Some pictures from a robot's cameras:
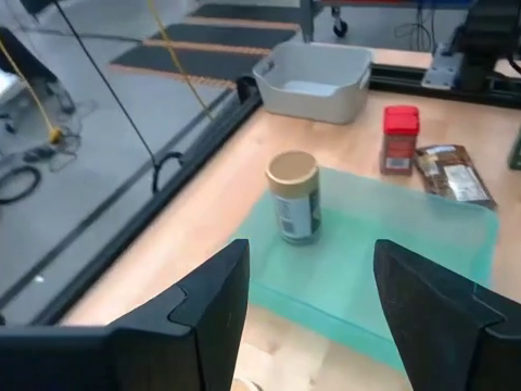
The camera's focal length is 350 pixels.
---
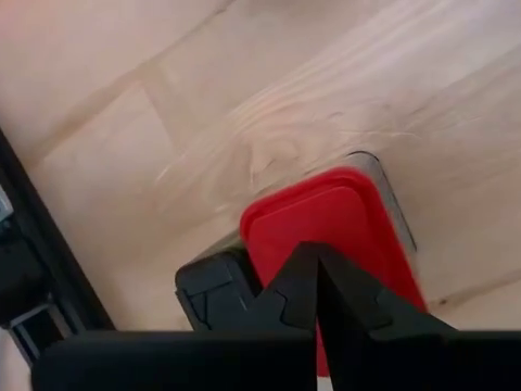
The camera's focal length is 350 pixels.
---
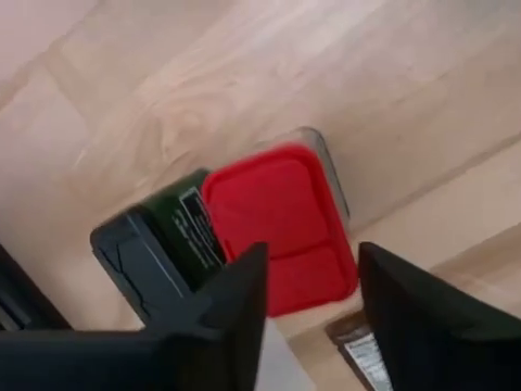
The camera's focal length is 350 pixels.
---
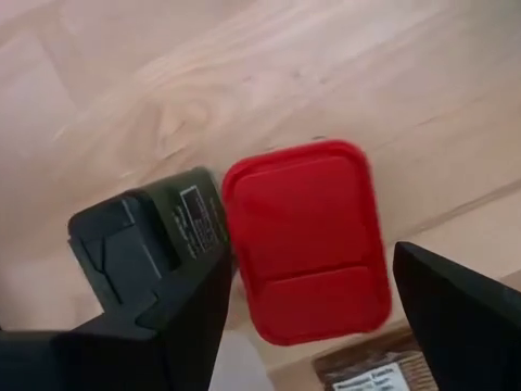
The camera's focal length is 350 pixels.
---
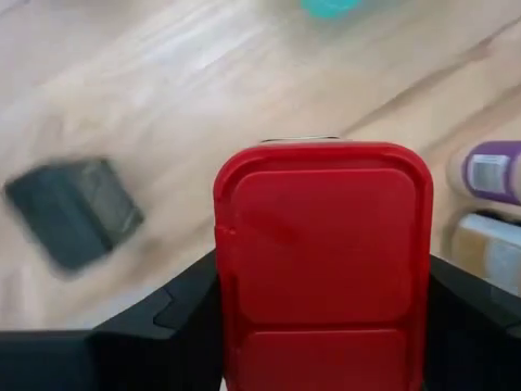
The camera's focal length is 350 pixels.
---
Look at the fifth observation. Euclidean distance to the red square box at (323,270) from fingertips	1.3 inches
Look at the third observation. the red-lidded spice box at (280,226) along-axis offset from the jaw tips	0.9 inches
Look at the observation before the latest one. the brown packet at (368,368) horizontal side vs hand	Right
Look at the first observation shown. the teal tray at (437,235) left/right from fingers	Right: 7.2 inches
